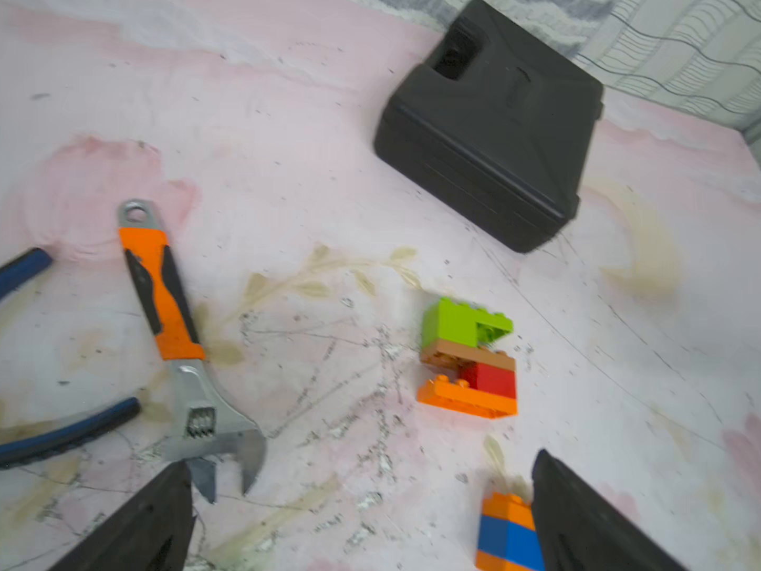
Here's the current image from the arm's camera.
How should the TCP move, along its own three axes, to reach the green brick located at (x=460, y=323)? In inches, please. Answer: 2.8 inches right, 2.2 inches down, 6.3 inches forward
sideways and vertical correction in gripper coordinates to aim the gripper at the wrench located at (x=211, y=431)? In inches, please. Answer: 3.5 inches left, 3.2 inches down
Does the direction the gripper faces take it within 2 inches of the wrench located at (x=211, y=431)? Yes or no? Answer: no
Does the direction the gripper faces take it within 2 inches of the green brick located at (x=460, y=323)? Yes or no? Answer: no
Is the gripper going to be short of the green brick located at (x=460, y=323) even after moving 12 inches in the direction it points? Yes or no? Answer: no
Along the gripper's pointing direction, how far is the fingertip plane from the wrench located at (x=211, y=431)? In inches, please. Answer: 3.4 inches
